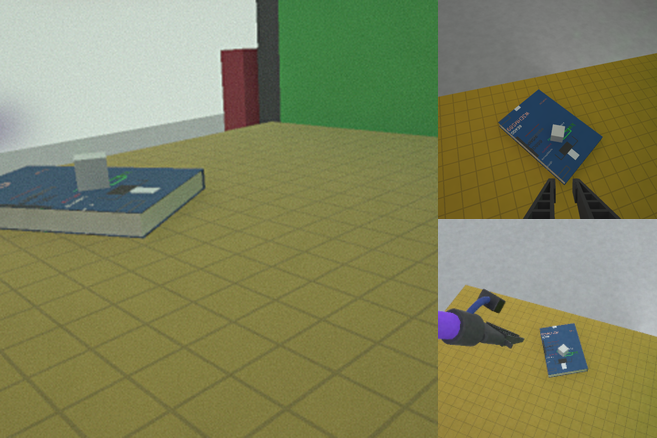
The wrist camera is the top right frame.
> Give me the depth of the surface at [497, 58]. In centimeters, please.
164.4
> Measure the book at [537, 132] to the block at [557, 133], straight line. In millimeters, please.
54
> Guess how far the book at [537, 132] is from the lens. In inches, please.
18.3
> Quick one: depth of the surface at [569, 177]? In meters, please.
0.412
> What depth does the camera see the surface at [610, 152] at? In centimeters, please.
47.0
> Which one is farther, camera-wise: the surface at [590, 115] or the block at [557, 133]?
surface at [590, 115]
